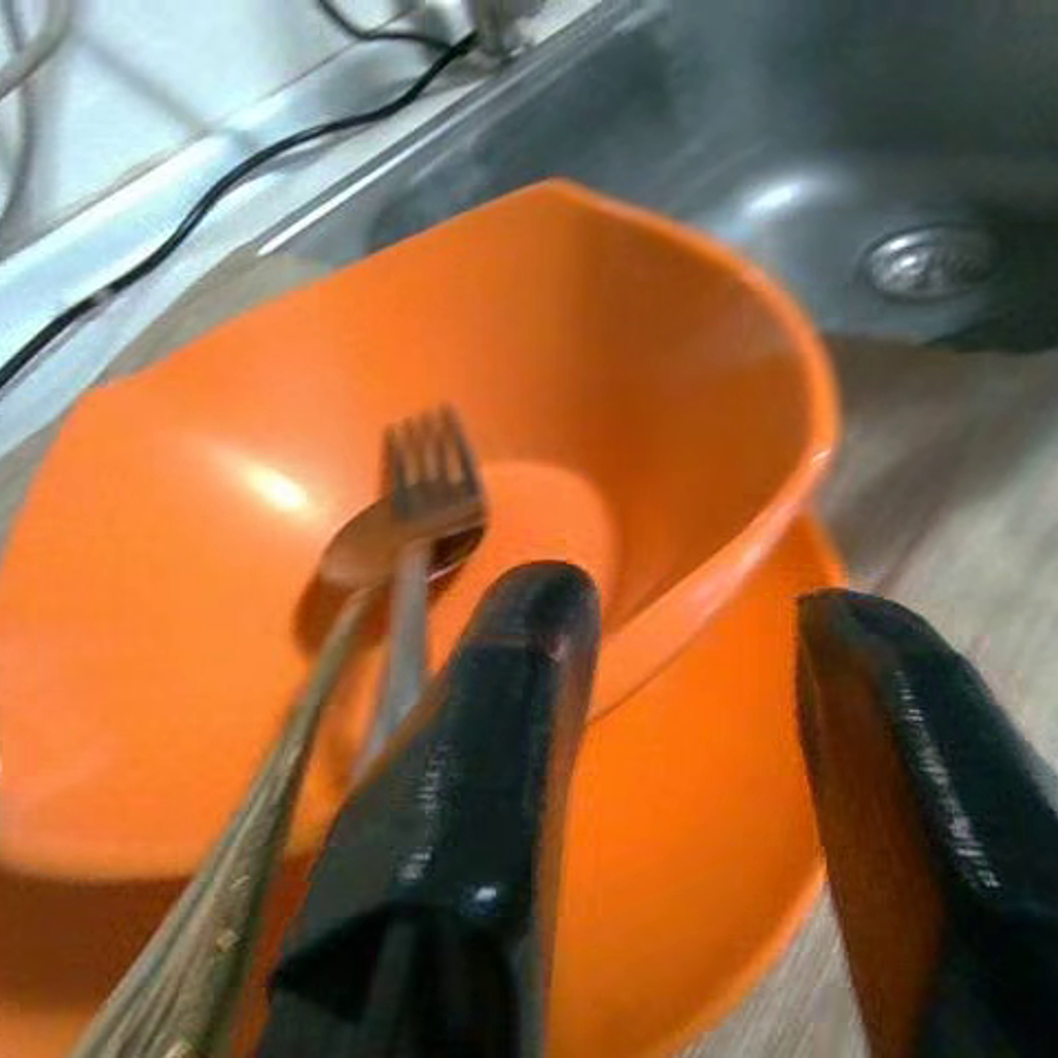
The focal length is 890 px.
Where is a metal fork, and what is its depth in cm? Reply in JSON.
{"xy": [437, 494], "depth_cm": 25.1}
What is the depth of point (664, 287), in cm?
22.8
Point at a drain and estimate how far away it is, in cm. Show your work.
Location: (933, 263)
Edges: (864, 269), (994, 256)
Apparent size = √((994 - 864)² + (269 - 256)²) = 131 px
True size ≈ 8.7 cm
Depth = focal length × true size / apparent size = 890 × 8.7 / 131 = 59.1 cm
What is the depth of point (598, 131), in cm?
56.2
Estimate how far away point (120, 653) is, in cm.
21.2
